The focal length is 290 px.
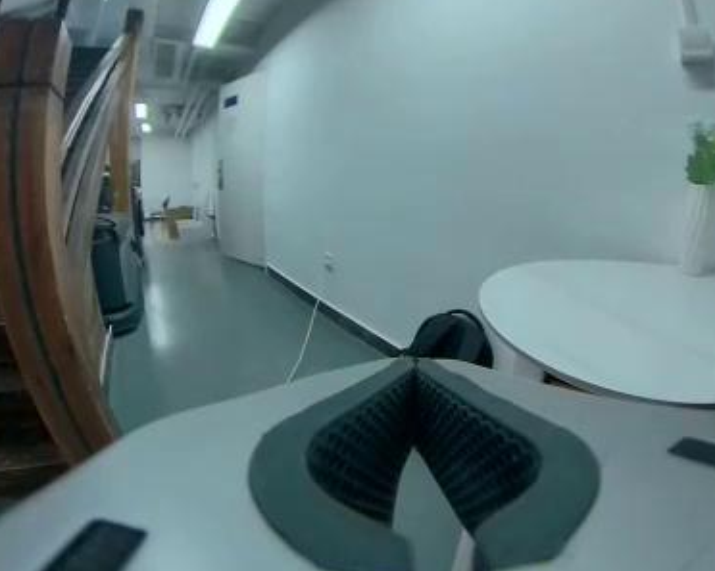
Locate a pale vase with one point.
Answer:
(698, 220)

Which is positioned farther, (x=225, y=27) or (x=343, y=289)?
(x=225, y=27)

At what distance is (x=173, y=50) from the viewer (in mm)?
2350

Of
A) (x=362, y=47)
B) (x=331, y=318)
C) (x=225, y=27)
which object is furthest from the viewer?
(x=225, y=27)

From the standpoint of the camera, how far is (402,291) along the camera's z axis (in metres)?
1.417

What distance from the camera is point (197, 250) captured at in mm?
3752

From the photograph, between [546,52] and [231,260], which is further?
[231,260]

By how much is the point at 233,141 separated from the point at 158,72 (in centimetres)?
167.4

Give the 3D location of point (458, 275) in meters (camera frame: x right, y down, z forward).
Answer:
(0.400, -0.030, 1.122)

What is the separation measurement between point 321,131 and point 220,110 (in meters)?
2.139

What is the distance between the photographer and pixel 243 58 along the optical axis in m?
2.732

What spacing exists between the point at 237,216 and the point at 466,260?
2.789 meters

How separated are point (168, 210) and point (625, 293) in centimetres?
553.4

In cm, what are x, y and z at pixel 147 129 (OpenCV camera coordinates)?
(-349.1, -225.0, 382.7)

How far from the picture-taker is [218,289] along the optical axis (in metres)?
2.549

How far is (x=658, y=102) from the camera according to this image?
403mm

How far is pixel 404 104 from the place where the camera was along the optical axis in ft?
3.637

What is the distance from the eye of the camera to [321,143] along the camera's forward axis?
1714mm
